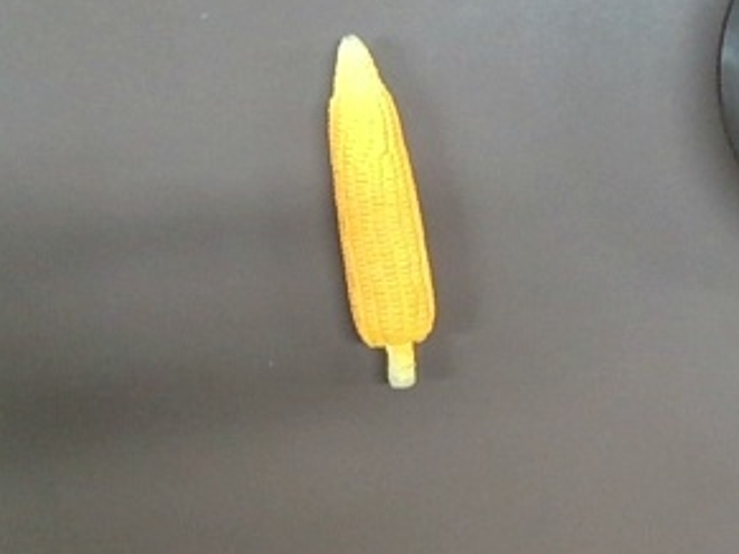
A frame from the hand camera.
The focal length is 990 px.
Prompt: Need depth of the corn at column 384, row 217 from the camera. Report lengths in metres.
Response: 0.558m

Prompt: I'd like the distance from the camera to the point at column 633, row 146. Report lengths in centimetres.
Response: 57.9cm

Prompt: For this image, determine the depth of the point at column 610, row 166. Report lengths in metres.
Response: 0.582m

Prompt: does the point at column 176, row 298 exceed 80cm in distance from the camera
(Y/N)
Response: N

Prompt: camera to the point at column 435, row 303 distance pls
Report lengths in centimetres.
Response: 60.8cm

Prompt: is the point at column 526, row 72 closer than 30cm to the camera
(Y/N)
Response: N

